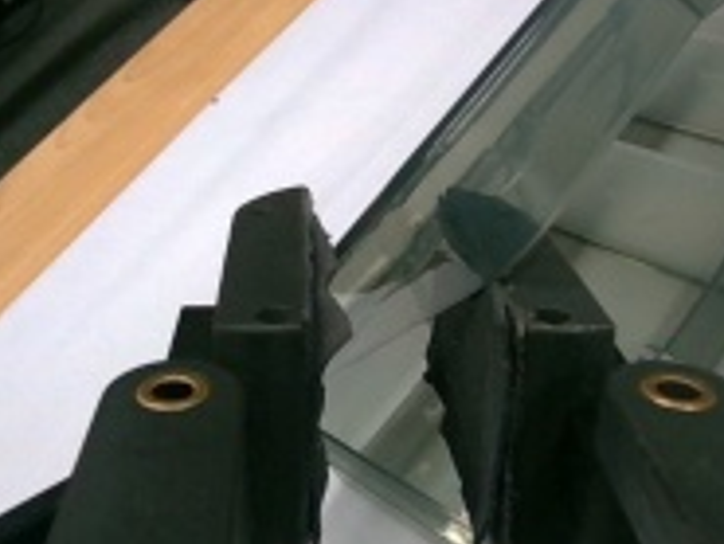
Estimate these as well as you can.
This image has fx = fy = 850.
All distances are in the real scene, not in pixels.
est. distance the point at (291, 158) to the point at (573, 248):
0.111 metres
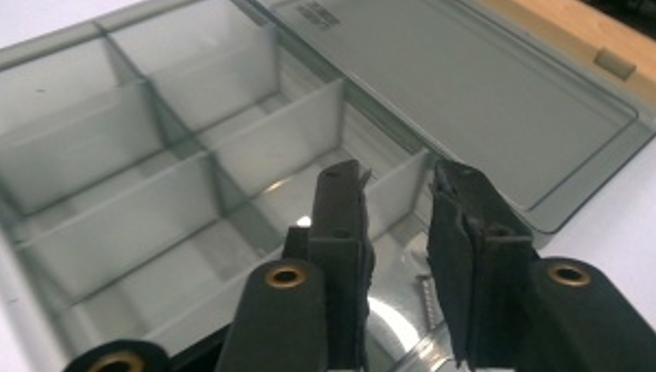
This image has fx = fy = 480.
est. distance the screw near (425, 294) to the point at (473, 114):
0.103 metres
